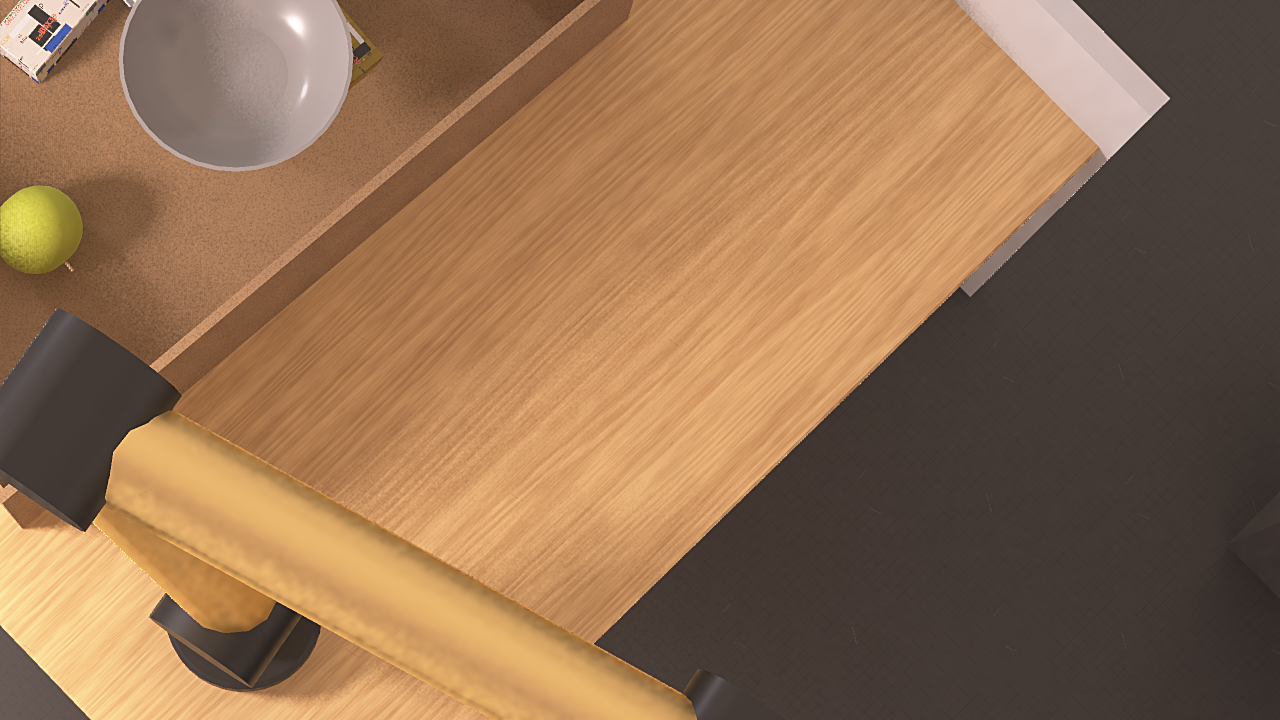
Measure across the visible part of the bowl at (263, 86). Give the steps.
Physical span ≈ 16.1 cm
Endpoints: (122, 86), (348, 86)
Span in pixels = 348 − 122 = 226 px
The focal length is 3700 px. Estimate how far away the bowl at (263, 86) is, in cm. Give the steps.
Depth = focal length × physical span / span in pixels = 3700 × 16.1 / 226 = 263.6 cm
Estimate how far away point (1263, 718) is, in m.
3.45
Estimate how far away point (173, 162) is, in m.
2.79
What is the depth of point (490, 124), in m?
2.77
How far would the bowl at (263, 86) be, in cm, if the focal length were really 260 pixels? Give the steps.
Depth = focal length × physical span / span in pixels = 260 × 16.1 / 226 = 18.5 cm
